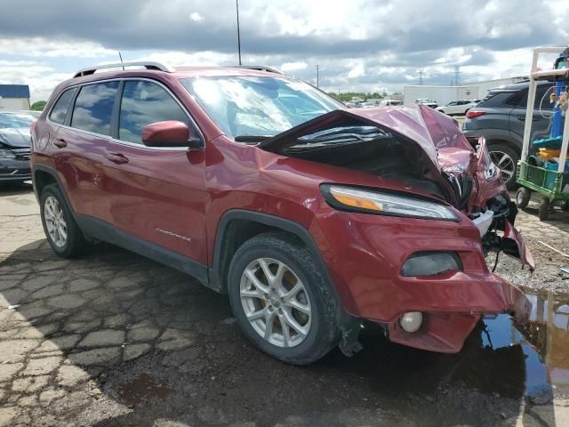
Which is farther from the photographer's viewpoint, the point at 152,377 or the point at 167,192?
the point at 167,192

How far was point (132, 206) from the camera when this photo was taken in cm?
356

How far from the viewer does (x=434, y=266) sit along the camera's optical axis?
232 centimetres

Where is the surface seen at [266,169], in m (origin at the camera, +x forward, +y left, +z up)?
(2.64, 0.10, 0.24)

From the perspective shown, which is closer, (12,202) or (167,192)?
(167,192)

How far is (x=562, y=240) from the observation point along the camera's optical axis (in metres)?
5.13

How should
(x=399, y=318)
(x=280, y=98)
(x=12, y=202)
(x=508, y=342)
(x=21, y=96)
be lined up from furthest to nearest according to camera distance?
(x=21, y=96) > (x=12, y=202) > (x=280, y=98) > (x=508, y=342) > (x=399, y=318)

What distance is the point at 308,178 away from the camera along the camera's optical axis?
8.18 feet

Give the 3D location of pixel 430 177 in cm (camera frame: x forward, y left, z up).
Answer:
(254, -78, 19)

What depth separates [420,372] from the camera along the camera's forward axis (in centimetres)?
270

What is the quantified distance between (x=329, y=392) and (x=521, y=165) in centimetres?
544

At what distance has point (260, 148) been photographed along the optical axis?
276cm

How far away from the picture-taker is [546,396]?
98.3 inches

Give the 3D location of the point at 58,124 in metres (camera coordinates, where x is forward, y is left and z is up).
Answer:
(4.53, 2.14, 0.84)

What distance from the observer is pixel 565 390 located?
8.32ft

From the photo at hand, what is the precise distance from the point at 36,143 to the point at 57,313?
2.08 metres

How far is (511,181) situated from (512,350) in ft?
17.4

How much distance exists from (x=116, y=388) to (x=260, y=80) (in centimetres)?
241

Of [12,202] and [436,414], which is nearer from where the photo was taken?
[436,414]

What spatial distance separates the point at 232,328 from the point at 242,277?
57cm

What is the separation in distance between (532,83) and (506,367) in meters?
5.12

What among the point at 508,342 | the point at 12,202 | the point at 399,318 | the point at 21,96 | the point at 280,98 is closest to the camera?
the point at 399,318

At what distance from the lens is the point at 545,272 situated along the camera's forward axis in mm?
4227
